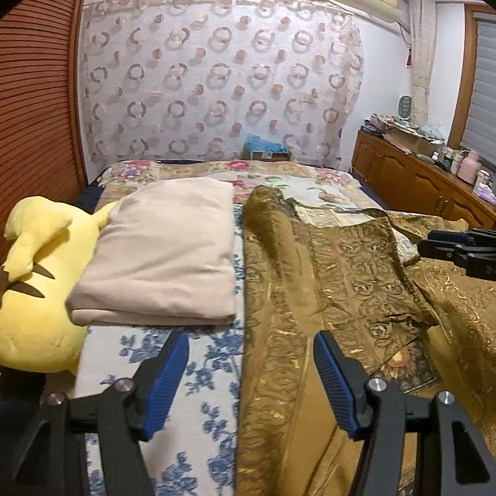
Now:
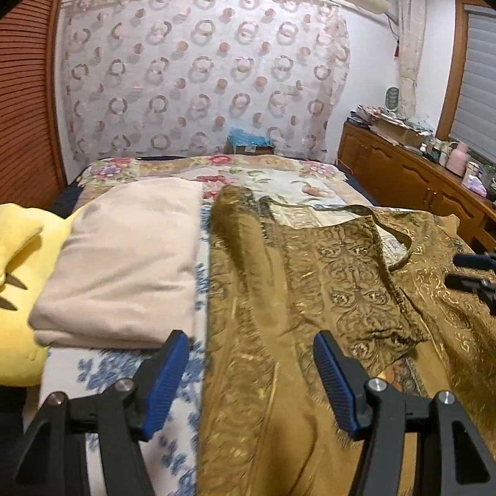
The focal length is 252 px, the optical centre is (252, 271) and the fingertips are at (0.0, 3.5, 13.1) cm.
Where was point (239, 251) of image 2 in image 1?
[272, 243]
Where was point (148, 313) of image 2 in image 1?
[194, 293]
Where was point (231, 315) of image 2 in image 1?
[267, 297]
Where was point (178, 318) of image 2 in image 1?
[222, 297]
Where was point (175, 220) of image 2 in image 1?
[210, 214]
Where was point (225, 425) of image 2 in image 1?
[265, 391]
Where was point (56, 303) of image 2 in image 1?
[100, 283]
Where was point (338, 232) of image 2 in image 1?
[357, 231]
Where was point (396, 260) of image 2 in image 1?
[409, 257]
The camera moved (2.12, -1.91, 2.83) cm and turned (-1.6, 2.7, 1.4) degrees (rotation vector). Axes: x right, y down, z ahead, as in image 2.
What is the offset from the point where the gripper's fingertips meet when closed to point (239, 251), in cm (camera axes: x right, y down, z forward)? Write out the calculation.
Match in image 1: (272, 243)
Lens distortion: small
Corrected for the turn = (272, 243) rotated by (1.6, -2.7, -1.4) degrees = (259, 236)
Shift in x = 259 - 239 = 20 px
Pixels from centre = 259 - 252 = 7 px
Depth = (focal length * move right - pixels from centre * move ahead) / shift = (252 * 2.12 - 7 * 2.83) / 20 = (534.24 - 19.81) / 20 = 514.43 / 20 = 25.7 cm
Right of the camera = (x - centre x) * depth / focal length = (239 - 252) * 25.7 / 252 = -1.3 cm
Down from the camera = (y - centre y) * depth / focal length = (251 - 271) * 25.7 / 252 = -2.0 cm
From the fingertips = (right, down, depth) - fingertips = (-1.3, -2.0, 25.7) - (0.0, 3.5, 13.1) = (-1.3, -5.5, 12.6) cm
Between the fingers? no
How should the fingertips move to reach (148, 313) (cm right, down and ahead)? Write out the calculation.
Match in image 1: (194, 293)
Lens distortion: too large to triangulate
Depth ≈ 18.2 cm
Right of the camera ≈ -8.0 cm
Down from the camera ≈ 3.3 cm
From the fingertips = (right, down, depth) - fingertips = (-8.0, 3.3, 18.2) - (0.0, 3.5, 13.1) = (-8.0, -0.2, 5.1) cm
Between the fingers? no
